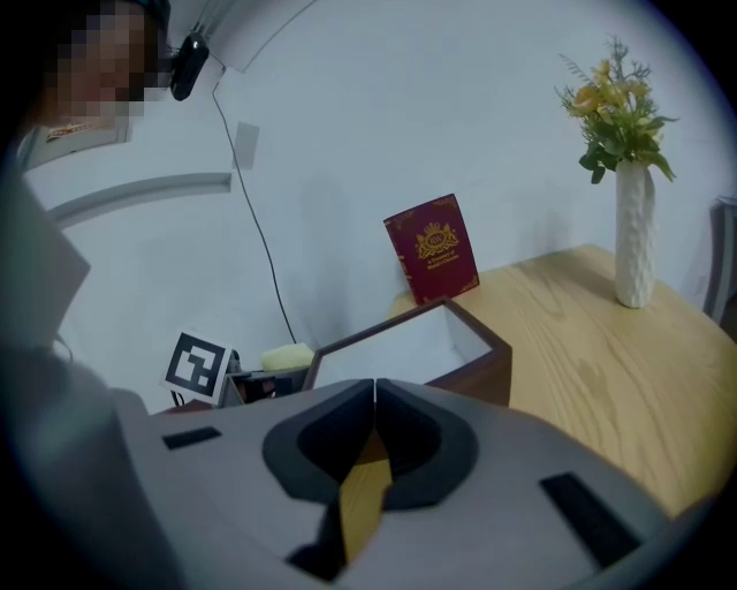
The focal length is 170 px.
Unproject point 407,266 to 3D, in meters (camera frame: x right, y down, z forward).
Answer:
(0.071, -0.059, 0.366)

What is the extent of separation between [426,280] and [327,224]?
1.257 feet

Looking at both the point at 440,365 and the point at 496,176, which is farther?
the point at 496,176

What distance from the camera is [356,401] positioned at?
0.294 feet

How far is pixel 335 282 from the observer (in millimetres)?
626

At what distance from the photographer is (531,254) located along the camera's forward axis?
364mm

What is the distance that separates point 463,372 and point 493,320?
8.10 inches

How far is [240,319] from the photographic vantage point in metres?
0.519

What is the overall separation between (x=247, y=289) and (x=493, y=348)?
72.8cm

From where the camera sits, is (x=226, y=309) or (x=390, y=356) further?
(x=226, y=309)

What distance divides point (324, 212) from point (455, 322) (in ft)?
1.738

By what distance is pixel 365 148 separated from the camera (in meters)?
0.414

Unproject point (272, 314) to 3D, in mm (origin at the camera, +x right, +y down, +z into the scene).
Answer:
(-409, 81, 636)

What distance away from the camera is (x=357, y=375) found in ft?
0.795

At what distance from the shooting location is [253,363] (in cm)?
51.9

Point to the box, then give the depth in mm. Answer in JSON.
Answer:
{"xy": [405, 350], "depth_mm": 237}

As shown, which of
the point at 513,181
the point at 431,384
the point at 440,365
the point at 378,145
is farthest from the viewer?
the point at 378,145

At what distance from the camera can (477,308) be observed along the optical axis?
1.031 feet
